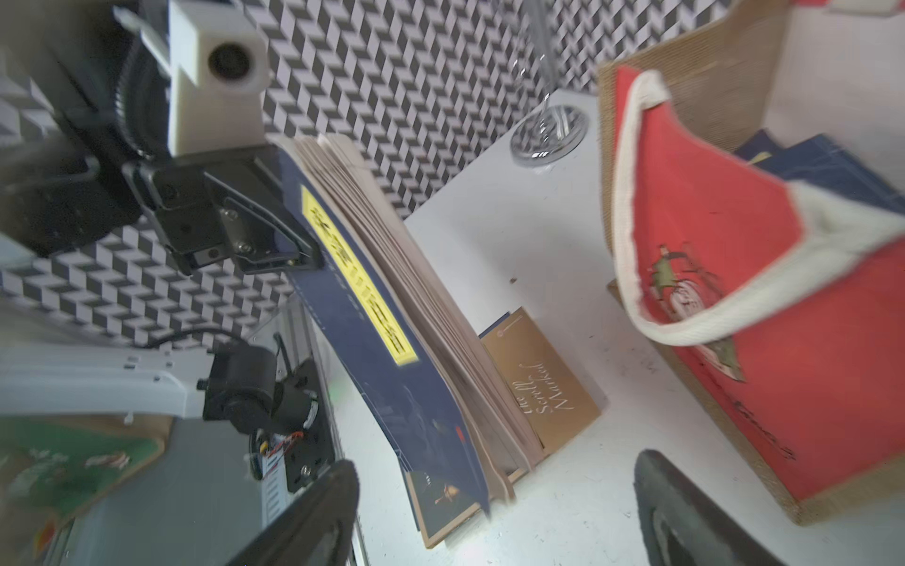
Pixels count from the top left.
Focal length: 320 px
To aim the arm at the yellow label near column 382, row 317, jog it 4.5cm left and 0.7cm up.
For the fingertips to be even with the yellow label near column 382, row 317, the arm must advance 7.4cm.
